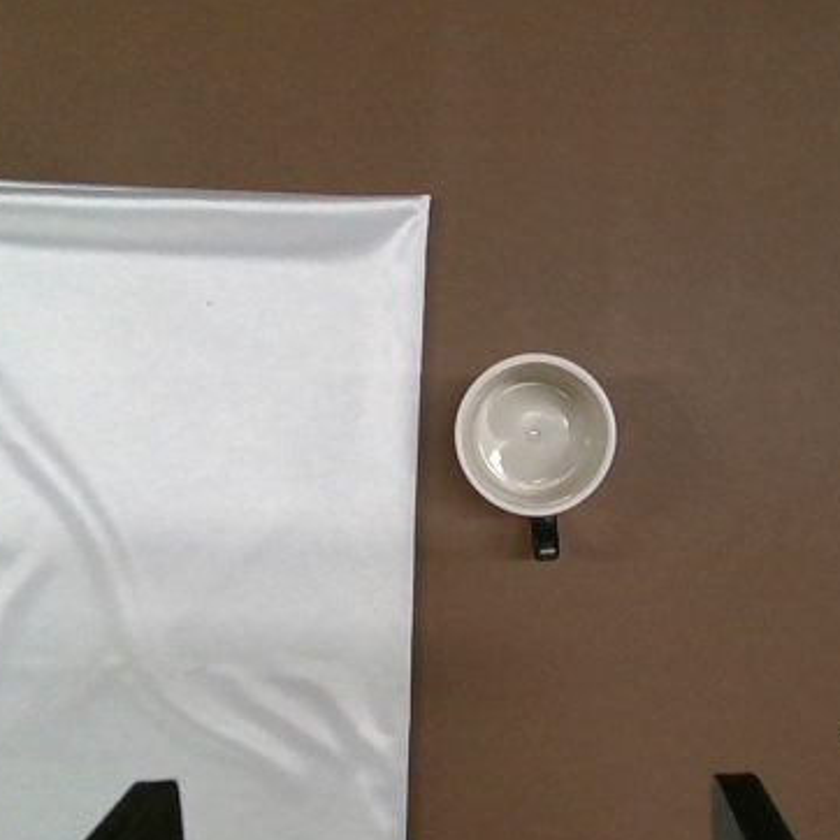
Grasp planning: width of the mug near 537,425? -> 10cm
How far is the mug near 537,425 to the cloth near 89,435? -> 31cm
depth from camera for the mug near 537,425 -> 61cm
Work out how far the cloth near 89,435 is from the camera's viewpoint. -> 61cm
